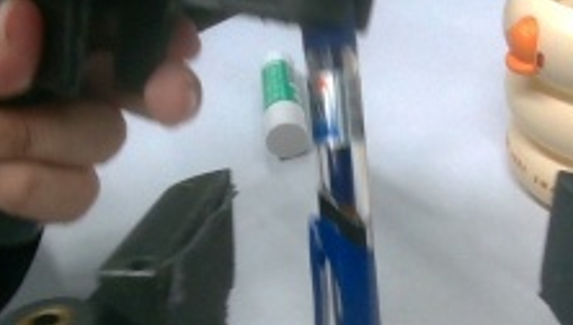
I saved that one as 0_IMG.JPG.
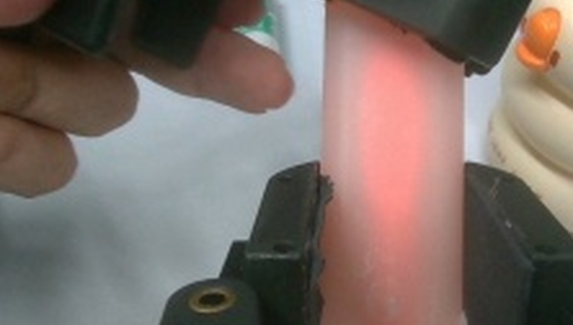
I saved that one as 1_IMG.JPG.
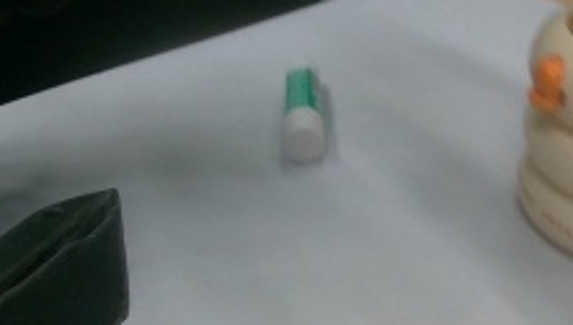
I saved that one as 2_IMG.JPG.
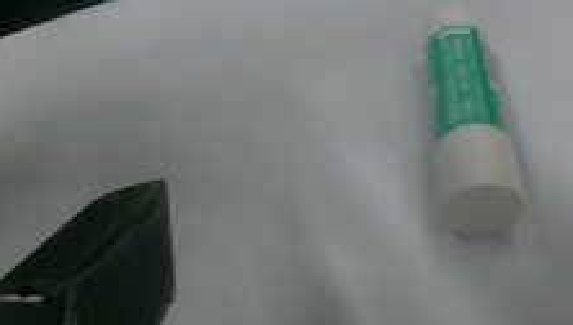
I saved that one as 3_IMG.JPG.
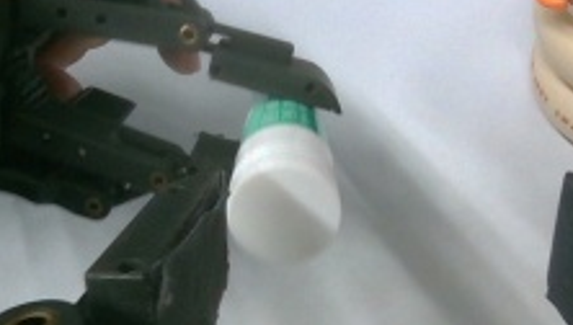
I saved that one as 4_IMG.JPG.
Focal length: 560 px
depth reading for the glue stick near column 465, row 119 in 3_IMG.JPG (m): 0.176
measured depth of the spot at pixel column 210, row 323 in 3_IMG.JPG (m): 0.174
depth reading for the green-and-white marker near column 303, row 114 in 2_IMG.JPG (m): 0.345
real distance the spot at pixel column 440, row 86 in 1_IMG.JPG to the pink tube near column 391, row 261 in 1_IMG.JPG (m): 0.029
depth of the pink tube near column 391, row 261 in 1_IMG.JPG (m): 0.086
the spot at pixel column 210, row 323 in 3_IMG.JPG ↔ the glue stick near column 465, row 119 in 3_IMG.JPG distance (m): 0.103
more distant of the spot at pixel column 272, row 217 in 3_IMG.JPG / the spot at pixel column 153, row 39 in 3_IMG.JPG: spot at pixel column 153, row 39 in 3_IMG.JPG
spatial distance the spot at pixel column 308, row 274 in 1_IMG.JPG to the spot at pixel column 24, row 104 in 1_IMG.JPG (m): 0.093
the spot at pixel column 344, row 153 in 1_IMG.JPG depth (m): 0.089
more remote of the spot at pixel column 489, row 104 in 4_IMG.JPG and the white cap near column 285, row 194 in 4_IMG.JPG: spot at pixel column 489, row 104 in 4_IMG.JPG
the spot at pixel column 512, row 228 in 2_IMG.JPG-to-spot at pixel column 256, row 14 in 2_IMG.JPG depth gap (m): 0.326
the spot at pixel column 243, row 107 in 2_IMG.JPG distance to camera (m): 0.418
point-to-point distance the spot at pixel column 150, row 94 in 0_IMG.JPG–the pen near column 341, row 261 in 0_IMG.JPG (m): 0.089
